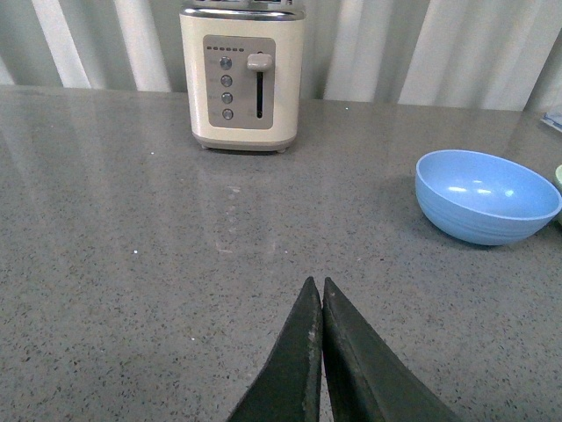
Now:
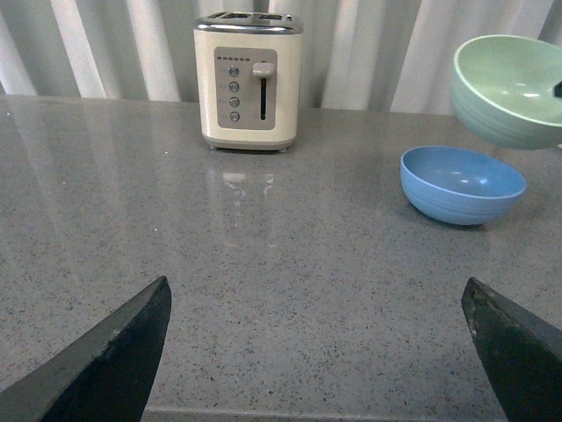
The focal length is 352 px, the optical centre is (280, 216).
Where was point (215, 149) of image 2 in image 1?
[207, 149]
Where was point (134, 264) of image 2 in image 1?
[108, 297]
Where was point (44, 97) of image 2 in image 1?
[22, 86]
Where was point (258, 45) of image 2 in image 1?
[253, 33]
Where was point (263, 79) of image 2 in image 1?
[260, 73]
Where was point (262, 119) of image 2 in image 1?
[259, 117]
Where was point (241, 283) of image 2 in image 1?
[232, 323]
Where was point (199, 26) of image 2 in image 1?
[186, 11]
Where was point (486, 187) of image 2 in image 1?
[512, 201]
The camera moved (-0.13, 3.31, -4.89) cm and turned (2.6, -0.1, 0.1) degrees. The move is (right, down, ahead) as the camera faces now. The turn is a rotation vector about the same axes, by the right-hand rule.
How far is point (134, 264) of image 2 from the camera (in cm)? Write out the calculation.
In image 1: (108, 297)
Lens distortion: small
With the camera's turn undone = (108, 297) rotated by (-2.6, 0.1, -0.1) degrees = (107, 314)
Disparity in y = 314 − 264 = 50 px
Pixels from centre = 314 − 216 = 98 px
Depth = (focal length × move down − pixels from centre × move ahead) ÷ disparity = (352 × 3.31 − 98 × (-4.89)) ÷ 50 = (1165.12 − (-479.22)) ÷ 50 = 1644.34 ÷ 50 = 32.9 cm
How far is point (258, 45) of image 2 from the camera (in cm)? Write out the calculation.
In image 1: (253, 33)
Lens distortion: small
With the camera's turn undone = (253, 33) rotated by (-2.6, 0.1, -0.1) degrees = (254, 53)
Disparity in y = 53 − 45 = 8 px, too small to triangulate
Depth by eye ≈ 45.0 cm
